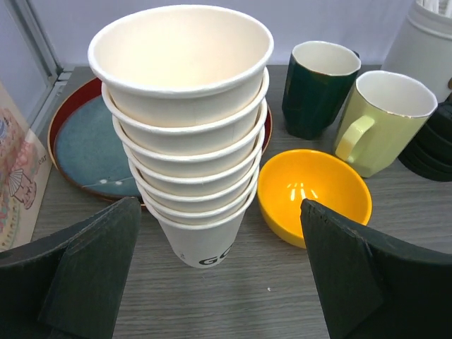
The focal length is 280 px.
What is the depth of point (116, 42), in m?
0.14
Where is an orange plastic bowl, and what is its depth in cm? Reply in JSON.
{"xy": [295, 176], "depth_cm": 31.3}
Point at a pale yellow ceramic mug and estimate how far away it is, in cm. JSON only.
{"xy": [391, 114], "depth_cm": 27.0}
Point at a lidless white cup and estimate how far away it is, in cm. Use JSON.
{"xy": [201, 139], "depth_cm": 12.8}
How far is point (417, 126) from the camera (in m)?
0.28
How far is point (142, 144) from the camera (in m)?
0.14
